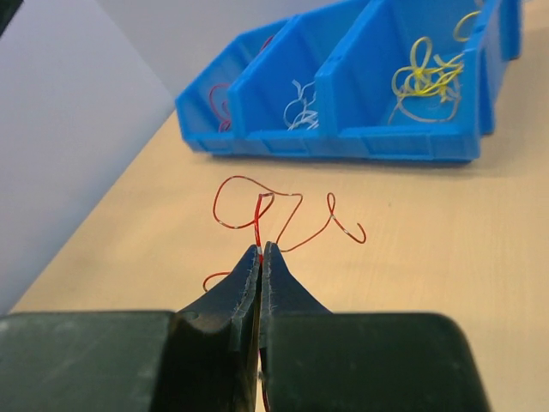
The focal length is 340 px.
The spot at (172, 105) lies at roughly 97 centimeters from the camera.
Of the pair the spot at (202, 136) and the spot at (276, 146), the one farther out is the spot at (202, 136).
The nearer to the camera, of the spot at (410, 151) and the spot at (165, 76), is the spot at (410, 151).
